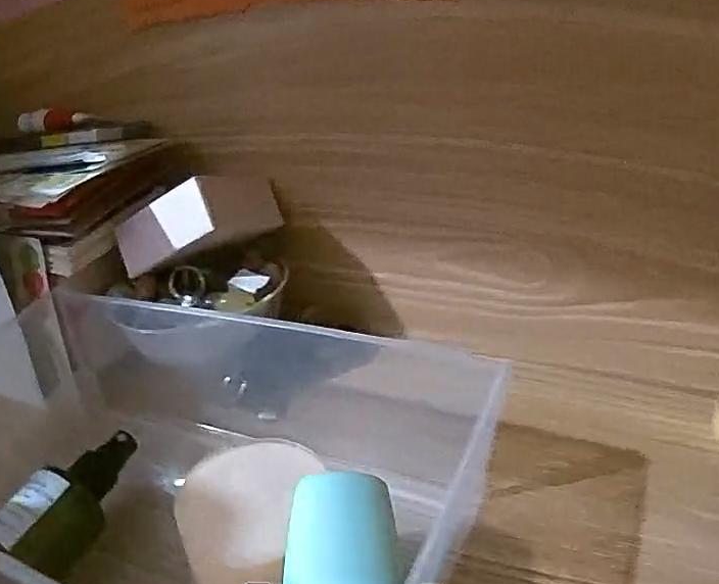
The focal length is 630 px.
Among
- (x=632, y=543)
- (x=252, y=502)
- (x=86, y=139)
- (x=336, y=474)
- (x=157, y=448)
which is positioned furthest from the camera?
(x=86, y=139)

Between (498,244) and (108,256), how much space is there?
0.740 ft

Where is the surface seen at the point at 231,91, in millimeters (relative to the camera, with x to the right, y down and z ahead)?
(-75, -126, 369)

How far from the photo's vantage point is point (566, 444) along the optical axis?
0.998 ft

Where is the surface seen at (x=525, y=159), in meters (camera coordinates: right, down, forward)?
(0.087, -0.073, 0.326)

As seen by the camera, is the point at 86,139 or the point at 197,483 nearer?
the point at 197,483

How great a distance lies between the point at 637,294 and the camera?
331mm

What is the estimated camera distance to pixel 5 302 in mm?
333

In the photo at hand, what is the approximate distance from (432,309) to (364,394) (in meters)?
0.122

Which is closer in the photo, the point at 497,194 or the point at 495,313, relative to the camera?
the point at 497,194

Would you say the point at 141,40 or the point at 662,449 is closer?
the point at 662,449

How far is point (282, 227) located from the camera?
398mm

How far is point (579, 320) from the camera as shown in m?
0.351

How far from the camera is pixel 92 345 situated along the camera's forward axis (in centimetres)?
34.1

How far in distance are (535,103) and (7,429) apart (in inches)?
12.87

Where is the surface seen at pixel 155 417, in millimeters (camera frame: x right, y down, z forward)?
(-116, 68, 341)

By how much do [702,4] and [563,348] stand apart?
0.214 meters

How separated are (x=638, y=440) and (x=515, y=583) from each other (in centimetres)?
11.9

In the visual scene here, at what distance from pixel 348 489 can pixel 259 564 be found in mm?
59

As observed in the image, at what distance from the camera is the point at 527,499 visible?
272 millimetres

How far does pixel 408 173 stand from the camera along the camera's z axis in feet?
1.163

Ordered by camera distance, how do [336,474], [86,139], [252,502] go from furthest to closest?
[86,139] → [252,502] → [336,474]

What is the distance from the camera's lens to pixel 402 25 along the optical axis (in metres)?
0.317
